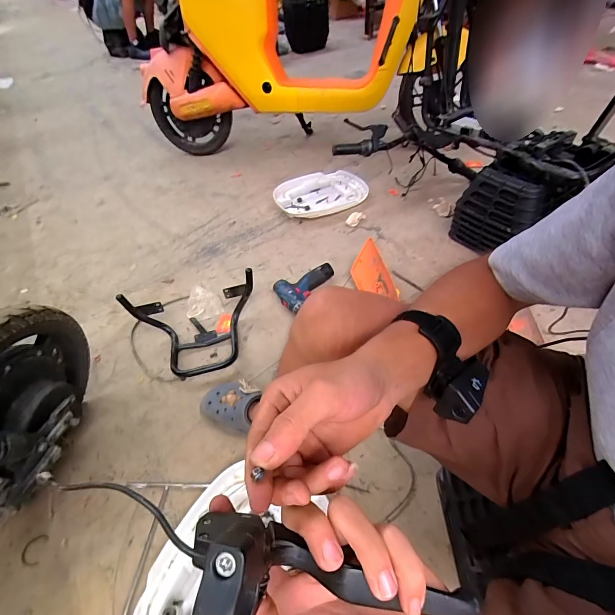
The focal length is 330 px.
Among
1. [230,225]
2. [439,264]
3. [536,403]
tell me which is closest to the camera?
[536,403]

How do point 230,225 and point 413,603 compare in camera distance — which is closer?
point 413,603

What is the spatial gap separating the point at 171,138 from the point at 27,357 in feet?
4.746

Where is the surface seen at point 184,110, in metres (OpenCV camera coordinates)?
(-0.532, -0.843, 1.535)

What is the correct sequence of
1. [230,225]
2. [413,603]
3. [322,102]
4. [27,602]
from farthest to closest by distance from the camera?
[322,102] > [230,225] > [27,602] > [413,603]

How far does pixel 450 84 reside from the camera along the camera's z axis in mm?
1057

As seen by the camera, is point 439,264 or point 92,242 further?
point 92,242

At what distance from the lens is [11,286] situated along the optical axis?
1.110 m

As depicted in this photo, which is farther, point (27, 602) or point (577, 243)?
point (27, 602)

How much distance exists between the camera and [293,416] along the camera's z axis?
19.0 cm

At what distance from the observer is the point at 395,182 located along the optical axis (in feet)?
4.549

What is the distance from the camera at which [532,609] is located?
0.868ft

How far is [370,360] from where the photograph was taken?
0.242 m

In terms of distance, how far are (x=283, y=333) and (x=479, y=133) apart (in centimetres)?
79.6

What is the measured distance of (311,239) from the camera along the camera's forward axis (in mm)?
1217

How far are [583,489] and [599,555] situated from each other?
0.052 meters

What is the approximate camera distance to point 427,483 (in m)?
0.630

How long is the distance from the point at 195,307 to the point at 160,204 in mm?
692

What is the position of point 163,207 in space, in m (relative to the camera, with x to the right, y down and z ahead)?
(-0.588, -0.403, 1.425)

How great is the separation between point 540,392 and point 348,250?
2.786ft

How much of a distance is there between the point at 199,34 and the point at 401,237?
1.076 meters

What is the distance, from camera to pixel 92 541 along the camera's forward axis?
65.6 centimetres

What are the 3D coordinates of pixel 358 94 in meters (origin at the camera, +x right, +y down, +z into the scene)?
(0.220, -0.904, 1.505)
